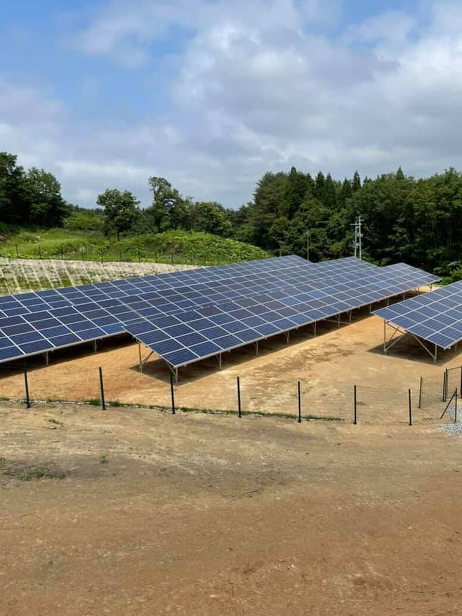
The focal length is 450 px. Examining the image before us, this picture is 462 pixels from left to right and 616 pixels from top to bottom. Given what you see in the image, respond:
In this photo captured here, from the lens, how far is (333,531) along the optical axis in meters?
10.4

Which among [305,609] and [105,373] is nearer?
[305,609]

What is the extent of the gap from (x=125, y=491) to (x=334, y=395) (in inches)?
503

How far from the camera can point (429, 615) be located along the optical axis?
302 inches

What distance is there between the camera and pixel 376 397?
70.6 feet

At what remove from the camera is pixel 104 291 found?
112 ft

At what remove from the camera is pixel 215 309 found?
30.7 m

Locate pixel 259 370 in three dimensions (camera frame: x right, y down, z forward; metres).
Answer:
(1.67, 3.62, 25.84)

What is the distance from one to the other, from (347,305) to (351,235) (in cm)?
4294

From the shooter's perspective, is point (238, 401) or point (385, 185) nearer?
point (238, 401)

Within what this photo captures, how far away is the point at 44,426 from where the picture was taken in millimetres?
16336

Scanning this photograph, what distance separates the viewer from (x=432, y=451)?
15386 millimetres

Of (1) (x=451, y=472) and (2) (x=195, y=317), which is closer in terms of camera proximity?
(1) (x=451, y=472)

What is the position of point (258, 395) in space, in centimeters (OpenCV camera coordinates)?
(134, 430, 2203)

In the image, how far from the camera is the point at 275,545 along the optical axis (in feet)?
31.8

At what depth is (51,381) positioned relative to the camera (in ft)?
77.7

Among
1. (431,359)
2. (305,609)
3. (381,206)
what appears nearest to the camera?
(305,609)

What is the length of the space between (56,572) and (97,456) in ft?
17.3

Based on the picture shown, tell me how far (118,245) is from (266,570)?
202ft

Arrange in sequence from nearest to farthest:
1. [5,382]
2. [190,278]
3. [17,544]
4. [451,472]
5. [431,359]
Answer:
1. [17,544]
2. [451,472]
3. [5,382]
4. [431,359]
5. [190,278]

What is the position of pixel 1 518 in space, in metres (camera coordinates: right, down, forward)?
(-5.25, 4.83, 10.37)

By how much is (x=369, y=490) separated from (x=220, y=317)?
18.0 metres

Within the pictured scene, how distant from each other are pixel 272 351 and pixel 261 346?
3.91ft
